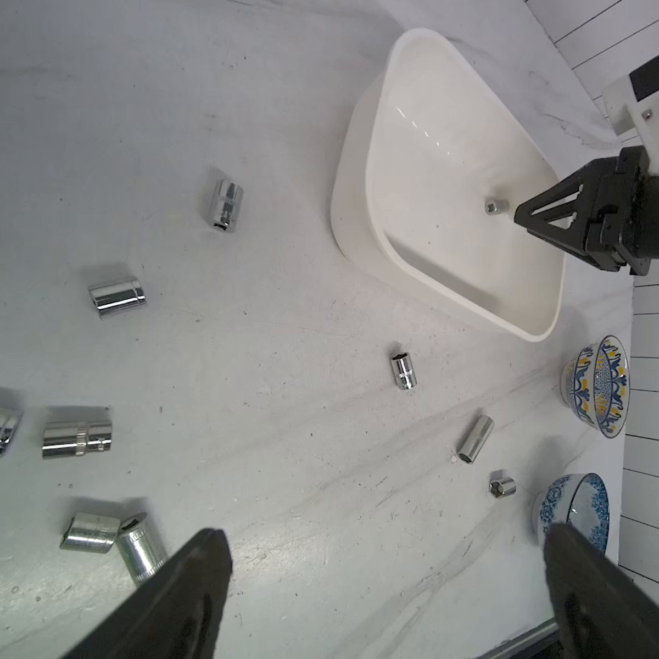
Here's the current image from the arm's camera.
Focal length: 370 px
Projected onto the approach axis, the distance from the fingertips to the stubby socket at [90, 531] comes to 2in.
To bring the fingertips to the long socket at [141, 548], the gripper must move 5in to the left, 4in down and 2in forward.
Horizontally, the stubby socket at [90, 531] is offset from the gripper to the left.
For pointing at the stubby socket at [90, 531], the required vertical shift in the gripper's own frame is down.
